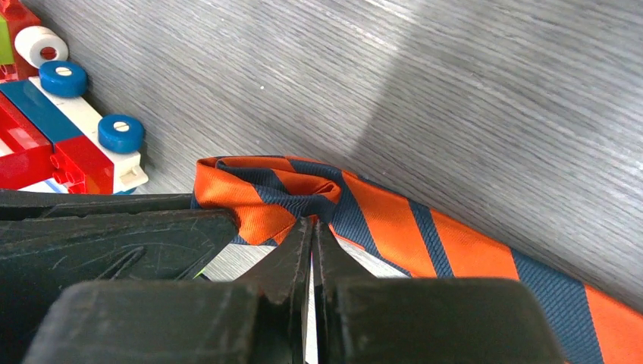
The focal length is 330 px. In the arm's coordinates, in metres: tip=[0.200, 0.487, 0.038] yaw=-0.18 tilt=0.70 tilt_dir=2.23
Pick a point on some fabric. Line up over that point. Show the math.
Fabric: at (275, 189)
Going straight down, the gripper lands at: (336, 204)
Offset right in the picture: about -0.010 m
Offset up in the picture: about 0.021 m
Picture right, in the arm's axes = (cos(yaw), sin(yaw)) = (cos(-0.18), sin(-0.18)) = (0.984, -0.179)
Picture up, in the arm's axes = (-sin(yaw), cos(yaw)) = (0.179, 0.984)
Move = offset right * picture right + offset up * picture up = -0.010 * (0.984, -0.179) + 0.021 * (0.179, 0.984) = (-0.006, 0.022) m
New position = tip + move = (0.200, 0.487) + (-0.006, 0.022) = (0.194, 0.509) m
Length of the move = sqrt((-0.006)^2 + 0.022^2) = 0.023 m
Lined up before the move (within 0.02 m)? 0.023 >= 0.02, so no
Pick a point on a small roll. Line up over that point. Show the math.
Small roll: at (36, 38)
Going straight down, the gripper lands at: (336, 204)
Offset right in the picture: about -0.220 m
Offset up in the picture: about 0.078 m
Picture right, in the arm's axes = (cos(yaw), sin(yaw)) = (cos(-0.18), sin(-0.18)) = (0.984, -0.179)
Picture up, in the arm's axes = (-sin(yaw), cos(yaw)) = (0.179, 0.984)
Move = offset right * picture right + offset up * picture up = -0.220 * (0.984, -0.179) + 0.078 * (0.179, 0.984) = (-0.203, 0.116) m
New position = tip + move = (0.200, 0.487) + (-0.203, 0.116) = (-0.003, 0.603) m
Length of the move = sqrt((-0.203)^2 + 0.116^2) = 0.234 m
Lined up before the move (within 0.02 m)? 0.234 >= 0.02, so no
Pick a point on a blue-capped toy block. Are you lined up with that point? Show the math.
Blue-capped toy block: at (23, 94)
Going straight down, the gripper lands at: (336, 204)
Offset right in the picture: about -0.221 m
Offset up in the picture: about 0.043 m
Picture right, in the arm's axes = (cos(yaw), sin(yaw)) = (cos(-0.18), sin(-0.18)) = (0.984, -0.179)
Picture up, in the arm's axes = (-sin(yaw), cos(yaw)) = (0.179, 0.984)
Move = offset right * picture right + offset up * picture up = -0.221 * (0.984, -0.179) + 0.043 * (0.179, 0.984) = (-0.210, 0.082) m
New position = tip + move = (0.200, 0.487) + (-0.210, 0.082) = (-0.010, 0.569) m
Length of the move = sqrt((-0.210)^2 + 0.082^2) = 0.225 m
Lined up (within 0.02 m)? 0.225 >= 0.02, so no
